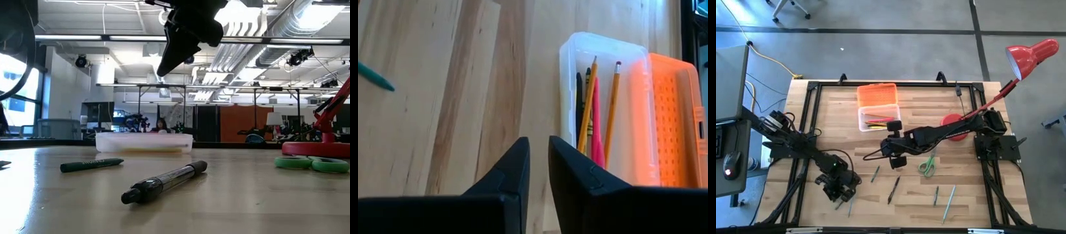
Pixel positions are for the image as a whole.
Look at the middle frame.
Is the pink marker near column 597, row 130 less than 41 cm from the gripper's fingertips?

Yep.

